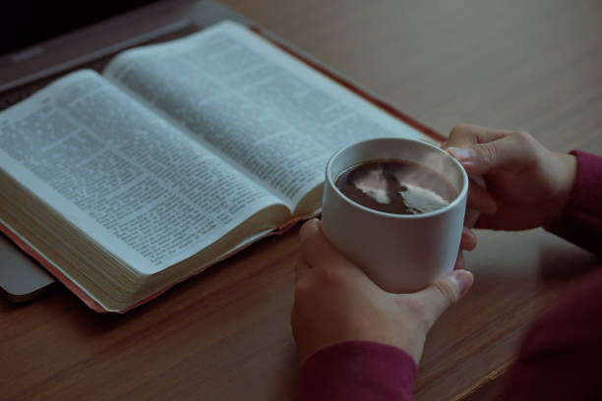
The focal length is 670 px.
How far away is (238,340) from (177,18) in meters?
0.66

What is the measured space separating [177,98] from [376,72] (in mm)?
311

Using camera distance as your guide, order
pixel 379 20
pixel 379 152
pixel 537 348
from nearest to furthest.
pixel 537 348, pixel 379 152, pixel 379 20

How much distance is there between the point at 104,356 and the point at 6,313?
0.39 ft

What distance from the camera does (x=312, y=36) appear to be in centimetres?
109

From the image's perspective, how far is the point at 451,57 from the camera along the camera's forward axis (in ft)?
3.45

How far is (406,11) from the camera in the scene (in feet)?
3.86

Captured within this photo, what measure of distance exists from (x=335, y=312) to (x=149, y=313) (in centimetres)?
21

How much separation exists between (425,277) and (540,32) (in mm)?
735

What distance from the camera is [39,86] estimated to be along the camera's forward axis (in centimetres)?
93

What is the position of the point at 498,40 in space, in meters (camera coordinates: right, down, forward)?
(0.33, -0.26, 1.10)

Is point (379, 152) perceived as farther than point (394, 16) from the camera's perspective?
No

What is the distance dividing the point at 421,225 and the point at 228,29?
0.66 metres

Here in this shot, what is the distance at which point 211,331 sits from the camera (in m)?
0.63

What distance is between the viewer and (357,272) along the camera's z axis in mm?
537

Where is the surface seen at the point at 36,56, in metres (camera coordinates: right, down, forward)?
(-0.40, -0.22, 1.01)

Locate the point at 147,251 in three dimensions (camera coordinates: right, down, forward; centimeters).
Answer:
(-15, 5, 66)

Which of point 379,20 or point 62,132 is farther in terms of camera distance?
point 379,20

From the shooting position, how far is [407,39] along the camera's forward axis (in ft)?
3.59

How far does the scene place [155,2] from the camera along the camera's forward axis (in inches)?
45.3

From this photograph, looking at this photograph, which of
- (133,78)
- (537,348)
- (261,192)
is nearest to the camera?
(537,348)

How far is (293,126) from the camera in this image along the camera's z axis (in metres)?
0.86

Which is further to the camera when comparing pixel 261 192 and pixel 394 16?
pixel 394 16
